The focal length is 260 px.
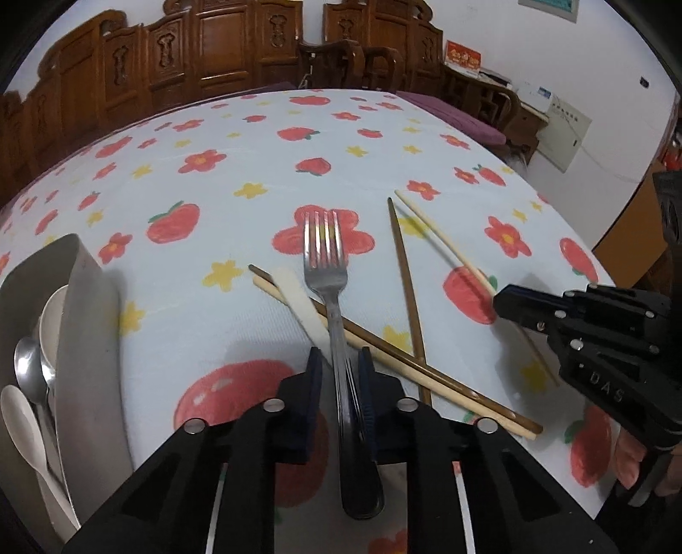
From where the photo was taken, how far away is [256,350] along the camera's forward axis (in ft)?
0.430

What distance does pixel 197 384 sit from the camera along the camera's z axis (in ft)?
0.377

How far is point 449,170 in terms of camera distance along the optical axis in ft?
0.919

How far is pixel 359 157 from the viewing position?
0.865ft

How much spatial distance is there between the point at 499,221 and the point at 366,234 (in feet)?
0.511

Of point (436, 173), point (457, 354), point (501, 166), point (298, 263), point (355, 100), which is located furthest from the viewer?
point (355, 100)

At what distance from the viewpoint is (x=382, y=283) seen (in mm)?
166

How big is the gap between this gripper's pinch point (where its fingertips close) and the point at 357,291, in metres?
0.046

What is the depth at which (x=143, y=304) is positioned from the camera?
0.135m

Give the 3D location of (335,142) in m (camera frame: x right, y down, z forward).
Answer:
(-0.006, -0.178, 0.282)

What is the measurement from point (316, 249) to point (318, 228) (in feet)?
0.068

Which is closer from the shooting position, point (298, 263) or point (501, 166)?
point (298, 263)

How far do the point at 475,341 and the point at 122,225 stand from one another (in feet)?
0.982

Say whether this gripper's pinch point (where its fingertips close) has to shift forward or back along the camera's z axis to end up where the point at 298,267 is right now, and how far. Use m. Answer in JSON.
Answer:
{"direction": "forward", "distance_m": 0.035}

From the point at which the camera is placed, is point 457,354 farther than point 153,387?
Yes

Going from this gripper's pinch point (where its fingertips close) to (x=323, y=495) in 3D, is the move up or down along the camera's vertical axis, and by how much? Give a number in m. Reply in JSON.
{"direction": "down", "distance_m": 0.060}

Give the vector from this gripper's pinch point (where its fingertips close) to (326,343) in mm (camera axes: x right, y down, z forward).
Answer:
(-7, -7, 5)

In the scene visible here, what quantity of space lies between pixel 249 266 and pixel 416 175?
0.202 m

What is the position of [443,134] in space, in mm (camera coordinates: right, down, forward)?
(178, -269, 370)

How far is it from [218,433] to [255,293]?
0.093 m

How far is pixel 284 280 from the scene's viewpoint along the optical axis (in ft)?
0.517

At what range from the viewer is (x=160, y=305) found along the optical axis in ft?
0.449

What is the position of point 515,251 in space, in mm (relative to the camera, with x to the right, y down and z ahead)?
(167, -37, 208)

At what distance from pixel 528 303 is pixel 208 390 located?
18.3 cm

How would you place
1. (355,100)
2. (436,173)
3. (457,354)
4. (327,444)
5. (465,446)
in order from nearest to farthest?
(465,446), (327,444), (457,354), (436,173), (355,100)

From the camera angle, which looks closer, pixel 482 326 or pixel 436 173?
pixel 482 326

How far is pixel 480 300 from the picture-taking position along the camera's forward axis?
0.551 feet
